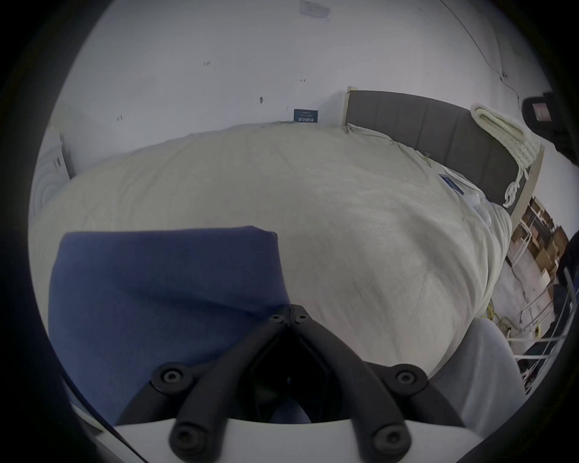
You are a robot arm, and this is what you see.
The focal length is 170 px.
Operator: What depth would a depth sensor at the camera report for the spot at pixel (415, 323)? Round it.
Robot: Around 0.11 m.
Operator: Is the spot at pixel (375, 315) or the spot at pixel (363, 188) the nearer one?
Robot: It looks like the spot at pixel (375, 315) is nearer.
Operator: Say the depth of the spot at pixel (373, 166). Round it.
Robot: 0.38 m, roughly.
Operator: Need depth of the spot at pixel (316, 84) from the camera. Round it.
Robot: 0.87 m or so.
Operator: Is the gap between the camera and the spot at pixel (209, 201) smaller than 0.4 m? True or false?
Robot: True
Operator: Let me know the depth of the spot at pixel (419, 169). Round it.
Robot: The camera is 0.41 m from the spot at pixel (419, 169).
